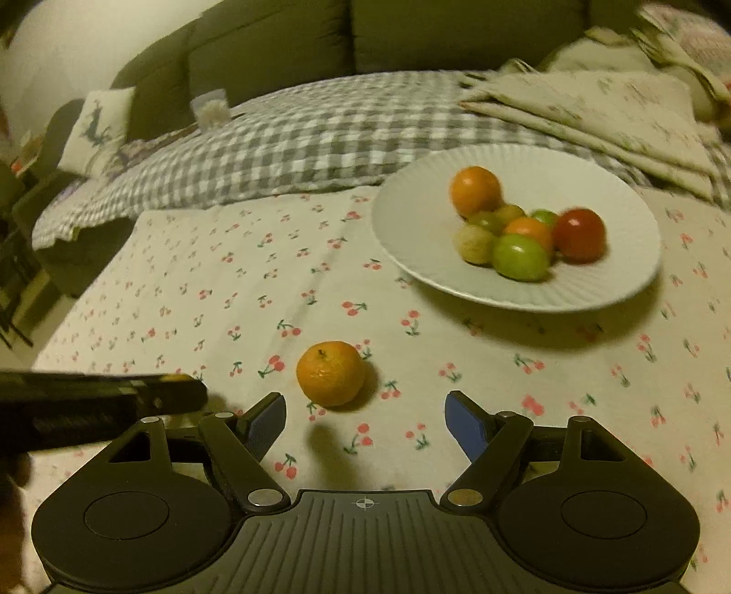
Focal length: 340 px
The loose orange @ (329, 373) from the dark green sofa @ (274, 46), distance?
94.5 centimeters

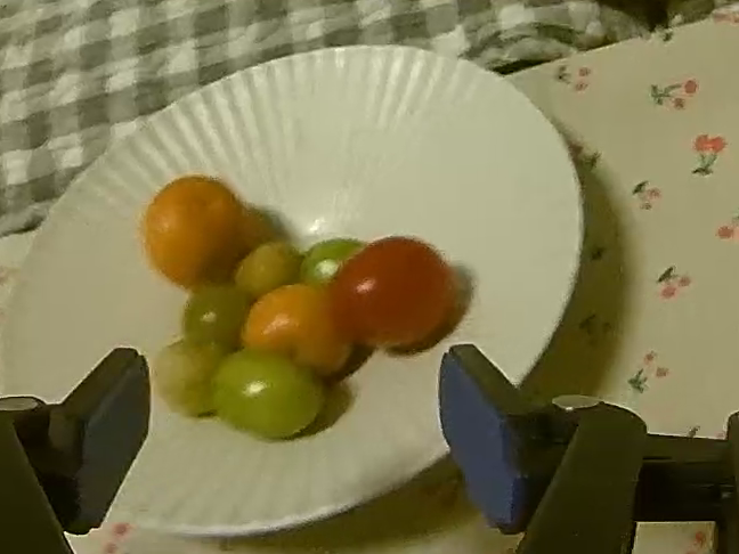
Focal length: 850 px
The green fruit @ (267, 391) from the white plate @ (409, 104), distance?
13.3 centimeters

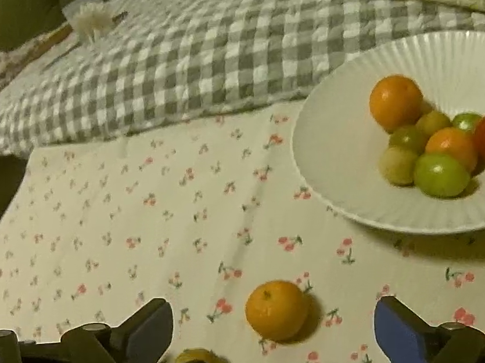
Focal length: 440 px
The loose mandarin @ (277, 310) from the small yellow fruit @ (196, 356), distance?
5.7 centimeters

